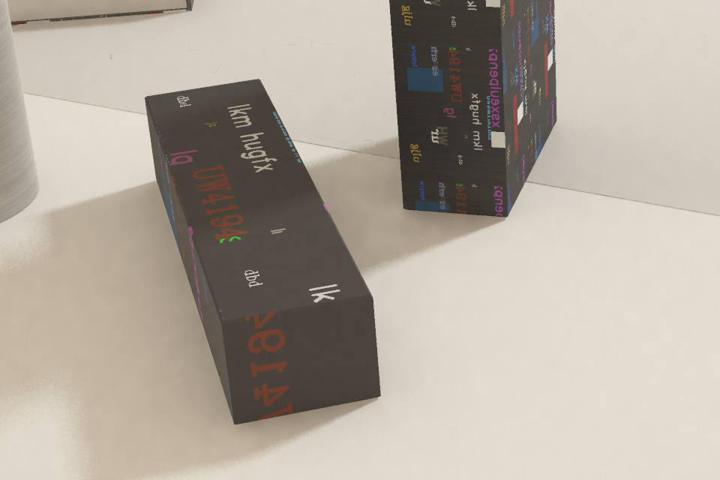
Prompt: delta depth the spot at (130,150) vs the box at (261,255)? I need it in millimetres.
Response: Approximately 170 mm.

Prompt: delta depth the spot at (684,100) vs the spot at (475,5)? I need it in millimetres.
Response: Approximately 119 mm.

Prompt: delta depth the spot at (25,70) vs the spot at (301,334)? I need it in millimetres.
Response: Approximately 287 mm.

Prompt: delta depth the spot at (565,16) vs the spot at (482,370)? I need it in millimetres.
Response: Approximately 273 mm.

